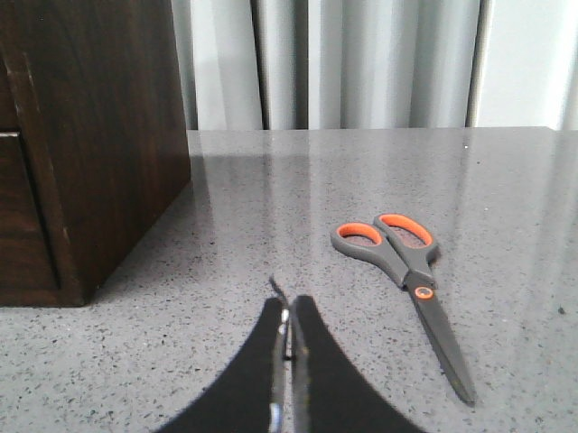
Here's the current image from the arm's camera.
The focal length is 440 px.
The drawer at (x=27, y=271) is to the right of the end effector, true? nope
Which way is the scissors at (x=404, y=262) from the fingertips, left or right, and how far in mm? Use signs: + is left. -82
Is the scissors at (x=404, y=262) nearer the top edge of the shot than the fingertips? yep
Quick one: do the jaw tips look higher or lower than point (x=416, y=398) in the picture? higher
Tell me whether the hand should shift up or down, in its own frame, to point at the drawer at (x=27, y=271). down
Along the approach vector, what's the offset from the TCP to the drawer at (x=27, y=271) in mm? 148
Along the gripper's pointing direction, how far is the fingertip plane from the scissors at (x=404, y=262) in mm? 184
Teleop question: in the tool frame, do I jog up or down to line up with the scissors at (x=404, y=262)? down
